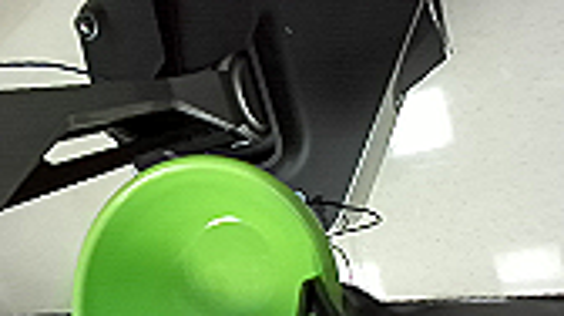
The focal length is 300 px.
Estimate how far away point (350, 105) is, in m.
0.411
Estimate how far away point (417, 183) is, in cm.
71.5
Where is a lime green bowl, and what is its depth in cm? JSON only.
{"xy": [203, 243], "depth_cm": 18.7}
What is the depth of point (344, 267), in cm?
84.5
